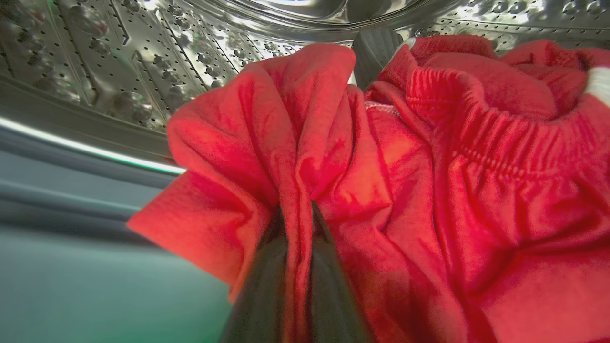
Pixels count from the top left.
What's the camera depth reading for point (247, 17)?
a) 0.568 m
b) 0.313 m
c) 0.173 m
b
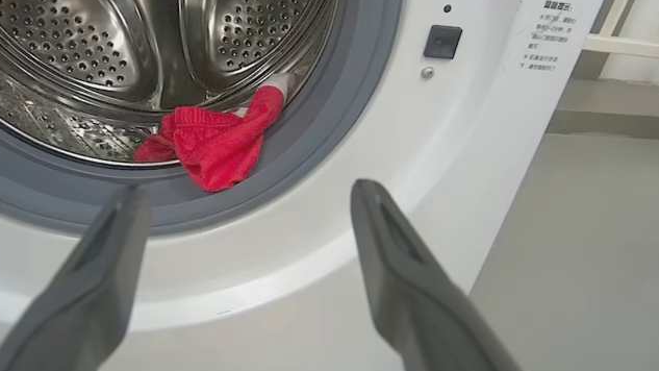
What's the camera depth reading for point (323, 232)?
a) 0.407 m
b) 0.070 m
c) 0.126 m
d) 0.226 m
a
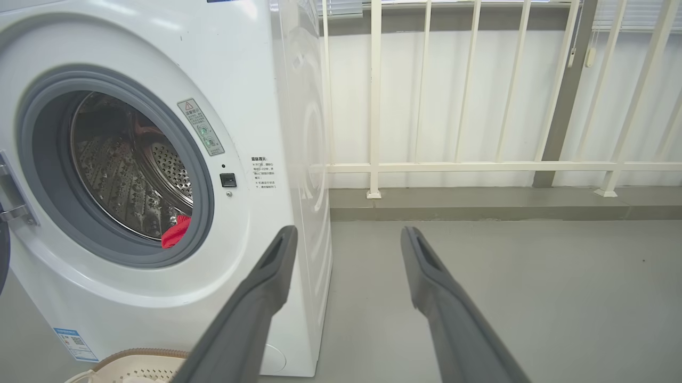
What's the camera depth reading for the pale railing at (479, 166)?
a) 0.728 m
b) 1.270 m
b
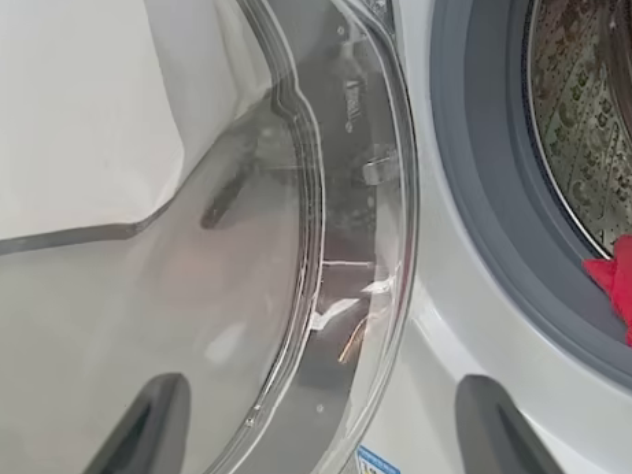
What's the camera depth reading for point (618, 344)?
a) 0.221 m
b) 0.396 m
b
